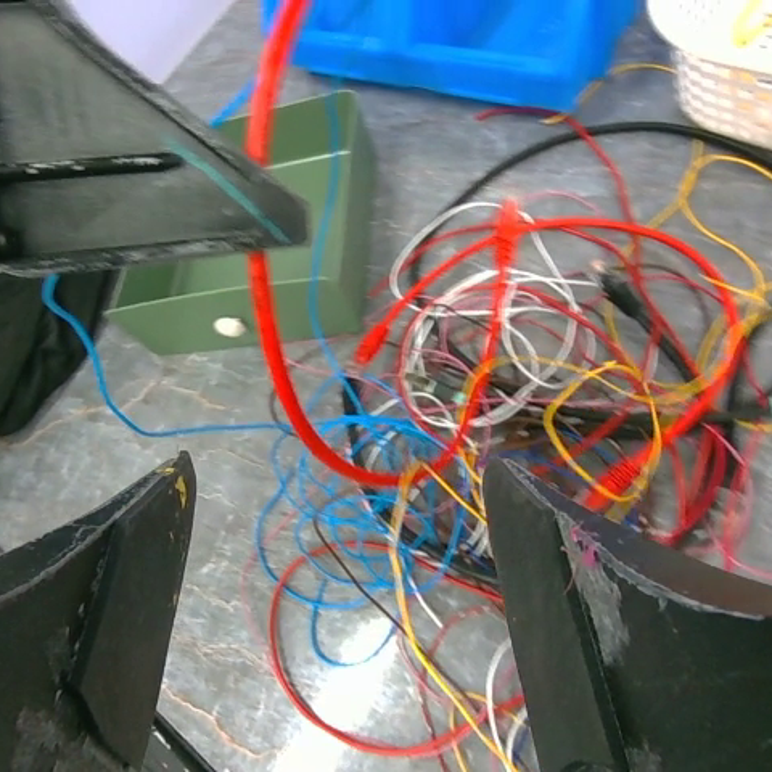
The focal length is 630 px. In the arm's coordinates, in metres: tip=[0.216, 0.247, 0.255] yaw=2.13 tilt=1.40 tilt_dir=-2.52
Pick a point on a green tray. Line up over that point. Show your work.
Green tray: at (169, 306)
Where the gripper would land: (488, 630)
Gap right in the picture ≈ -0.192 m
Gap up in the picture ≈ 0.221 m
Picture right, in the arm's axes = (cos(yaw), sin(yaw)) = (cos(2.13), sin(2.13)) = (-0.531, 0.848)
Picture up, in the arm's axes = (-sin(yaw), cos(yaw)) = (-0.848, -0.531)
Move = gap right × picture right + gap up × picture up = -0.192 × (-0.531, 0.848) + 0.221 × (-0.848, -0.531) = (-0.085, -0.280) m
Target = tip + move = (0.216, 0.247) + (-0.085, -0.280) = (0.131, -0.033) m
Distance to move = √((-0.085)² + (-0.280)²) = 0.293 m
Lined up already (within 0.02 m)? 0.293 ≥ 0.02, so no
